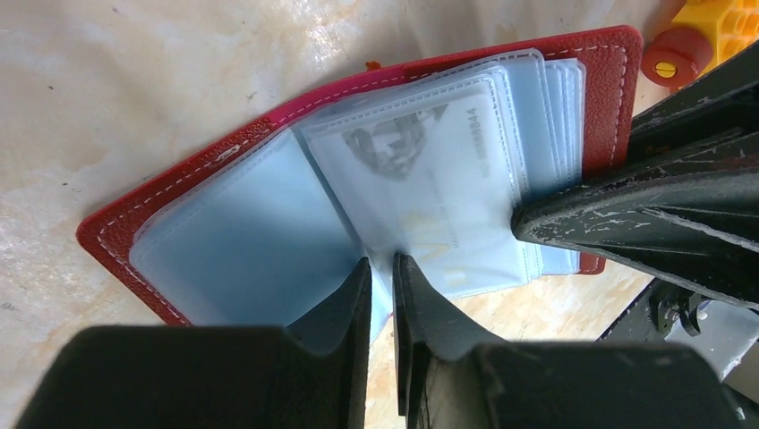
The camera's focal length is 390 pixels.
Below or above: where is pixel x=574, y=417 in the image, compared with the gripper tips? Below
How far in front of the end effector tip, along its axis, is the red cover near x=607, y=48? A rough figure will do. Approx. 1 cm
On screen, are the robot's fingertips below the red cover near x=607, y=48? Yes
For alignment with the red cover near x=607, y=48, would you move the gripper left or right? Right
